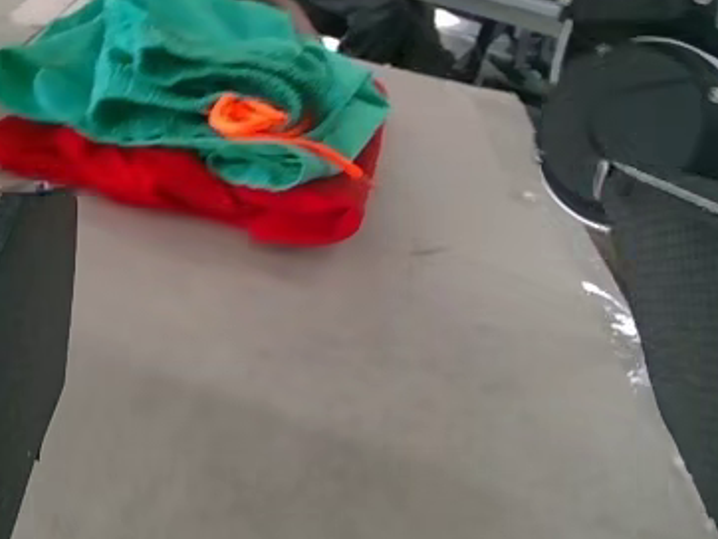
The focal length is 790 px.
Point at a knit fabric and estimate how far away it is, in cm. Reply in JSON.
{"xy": [129, 70], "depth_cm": 36.6}
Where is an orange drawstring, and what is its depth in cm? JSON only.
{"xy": [240, 119], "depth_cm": 36.0}
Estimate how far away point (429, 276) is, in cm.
36.8
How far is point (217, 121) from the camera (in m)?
0.358
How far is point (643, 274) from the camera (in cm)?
9.1
